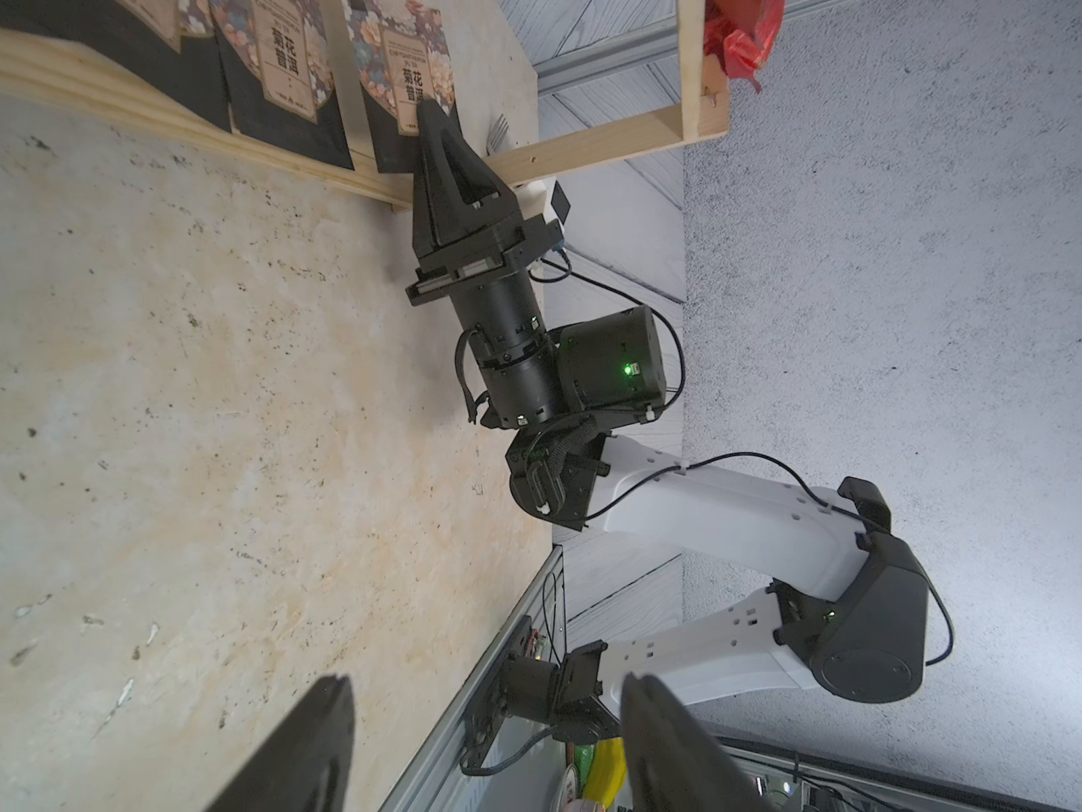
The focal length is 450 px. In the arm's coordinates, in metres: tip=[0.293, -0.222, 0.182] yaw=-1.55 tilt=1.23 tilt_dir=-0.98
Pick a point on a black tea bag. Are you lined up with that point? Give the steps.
Black tea bag: at (408, 63)
Going straight down, the gripper lands at: (40, 596)
Error right in the picture ≈ 0.127 m
Error up in the picture ≈ 0.260 m
Picture right, in the arm's axes = (cos(yaw), sin(yaw)) = (cos(-1.55), sin(-1.55)) = (0.021, -1.000)
Picture up, in the arm's axes = (-sin(yaw), cos(yaw)) = (1.000, 0.021)
Move = error right · picture right + error up · picture up = 0.127 · (0.021, -1.000) + 0.260 · (1.000, 0.021) = (0.263, -0.122) m
Target = tip + move = (0.293, -0.222) + (0.263, -0.122) = (0.556, -0.344) m
Length of the move = √(0.263² + (-0.122)²) = 0.290 m
Lined up (within 0.02 m)? 0.290 ≥ 0.02, so no
